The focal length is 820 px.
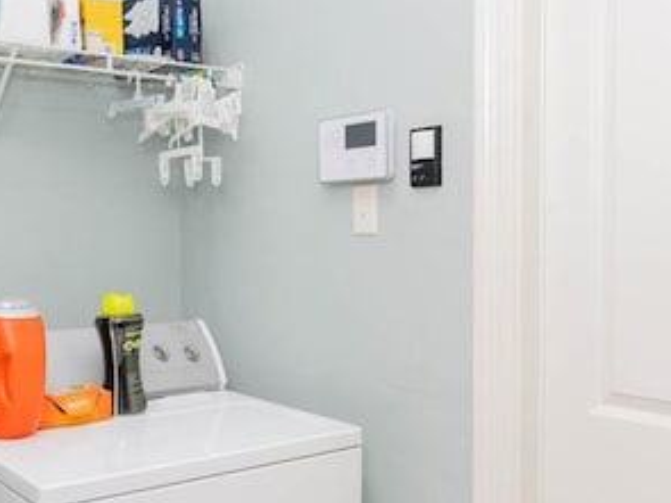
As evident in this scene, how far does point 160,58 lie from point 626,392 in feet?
4.54

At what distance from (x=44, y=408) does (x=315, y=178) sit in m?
0.87

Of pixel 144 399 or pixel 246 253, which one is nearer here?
pixel 144 399

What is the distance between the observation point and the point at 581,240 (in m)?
1.74

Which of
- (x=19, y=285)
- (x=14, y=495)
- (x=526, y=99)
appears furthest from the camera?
(x=19, y=285)

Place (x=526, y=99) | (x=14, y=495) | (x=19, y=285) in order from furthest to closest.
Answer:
(x=19, y=285) > (x=526, y=99) > (x=14, y=495)

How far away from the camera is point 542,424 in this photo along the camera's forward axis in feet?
5.91

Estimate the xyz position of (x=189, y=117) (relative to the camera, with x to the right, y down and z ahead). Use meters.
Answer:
(-0.39, -0.36, 2.19)

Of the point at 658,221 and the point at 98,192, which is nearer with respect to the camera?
the point at 658,221

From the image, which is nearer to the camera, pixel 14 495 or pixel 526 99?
pixel 14 495

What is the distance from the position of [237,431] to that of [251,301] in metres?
0.57

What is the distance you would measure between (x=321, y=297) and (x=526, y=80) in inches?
28.3

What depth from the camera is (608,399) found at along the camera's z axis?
5.63 ft

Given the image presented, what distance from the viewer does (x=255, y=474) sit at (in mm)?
1645

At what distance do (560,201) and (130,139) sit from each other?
1.29 m

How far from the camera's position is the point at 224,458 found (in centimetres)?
159

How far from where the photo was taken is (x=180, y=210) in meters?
2.57

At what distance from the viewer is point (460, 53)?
180 cm

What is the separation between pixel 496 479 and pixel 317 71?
1047 mm

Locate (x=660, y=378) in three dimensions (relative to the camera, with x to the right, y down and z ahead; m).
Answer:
(0.59, 0.24, 1.65)

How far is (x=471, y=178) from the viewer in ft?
5.84

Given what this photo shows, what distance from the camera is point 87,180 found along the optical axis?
2.34 meters

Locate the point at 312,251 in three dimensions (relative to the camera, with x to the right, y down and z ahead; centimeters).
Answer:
(-6, 0, 213)
